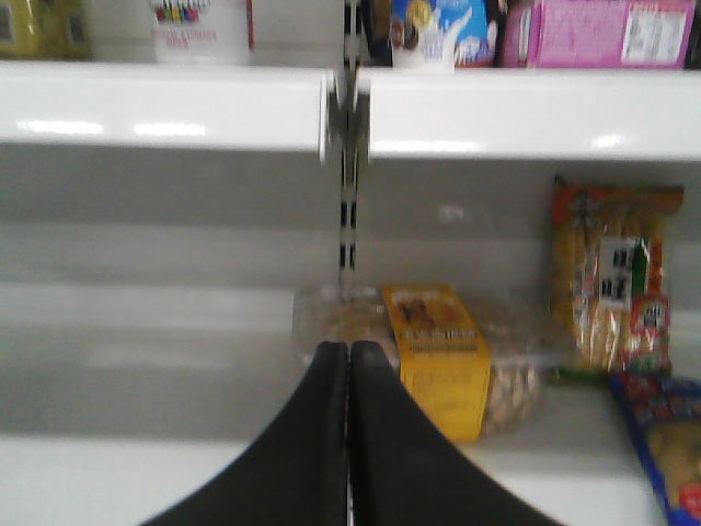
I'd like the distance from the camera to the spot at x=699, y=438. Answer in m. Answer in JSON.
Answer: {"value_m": 0.417}
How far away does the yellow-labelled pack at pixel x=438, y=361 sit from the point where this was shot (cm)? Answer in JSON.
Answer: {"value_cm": 42.4}
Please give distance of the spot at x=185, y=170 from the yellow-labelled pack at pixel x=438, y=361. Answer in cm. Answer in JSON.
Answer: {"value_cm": 35.4}
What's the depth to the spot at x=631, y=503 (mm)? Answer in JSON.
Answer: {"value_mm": 395}
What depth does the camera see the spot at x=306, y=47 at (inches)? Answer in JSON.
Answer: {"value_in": 22.4}
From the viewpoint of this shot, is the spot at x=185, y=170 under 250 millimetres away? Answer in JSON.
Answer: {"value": false}
